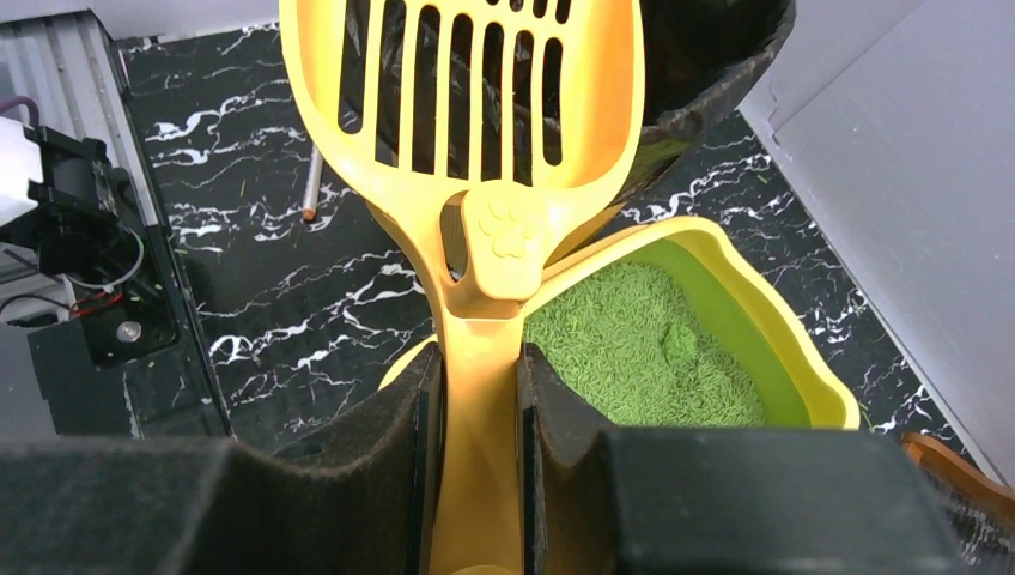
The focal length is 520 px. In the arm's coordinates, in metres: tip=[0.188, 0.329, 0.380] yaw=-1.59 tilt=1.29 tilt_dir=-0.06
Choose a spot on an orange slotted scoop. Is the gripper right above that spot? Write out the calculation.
Orange slotted scoop: pixel (520, 216)
Going straight down, the gripper lands at: (481, 354)
Gap right in the image ≈ 0.004 m
Gap up in the image ≈ 0.018 m
Image right, in the arm's axes = (cos(yaw), sin(yaw)) = (cos(-1.59), sin(-1.59)) = (-0.019, -1.000)
Image up, in the arm's axes = (-sin(yaw), cos(yaw)) = (1.000, -0.019)
Move = gap right × image right + gap up × image up = 0.004 × (-0.019, -1.000) + 0.018 × (1.000, -0.019) = (0.018, -0.004) m
Target = tip + move = (0.188, 0.329) + (0.018, -0.004) = (0.206, 0.325) m
Distance to move = √(0.018² + (-0.004)²) = 0.018 m
Lined up (within 0.02 m)? 0.018 < 0.02, so yes
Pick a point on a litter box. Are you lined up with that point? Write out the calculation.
Litter box: pixel (681, 244)
Going straight down, the gripper lands at: (481, 354)
Gap right in the image ≈ 0.209 m
Gap up in the image ≈ 0.185 m
Image right, in the arm's axes = (cos(yaw), sin(yaw)) = (cos(-1.59), sin(-1.59)) = (-0.019, -1.000)
Image up, in the arm's axes = (-sin(yaw), cos(yaw)) = (1.000, -0.019)
Move = gap right × image right + gap up × image up = 0.209 × (-0.019, -1.000) + 0.185 × (1.000, -0.019) = (0.181, -0.213) m
Target = tip + move = (0.188, 0.329) + (0.181, -0.213) = (0.369, 0.116) m
Distance to move = √(0.181² + (-0.213)²) = 0.280 m
Lined up (within 0.02 m)? 0.280 ≥ 0.02, so no
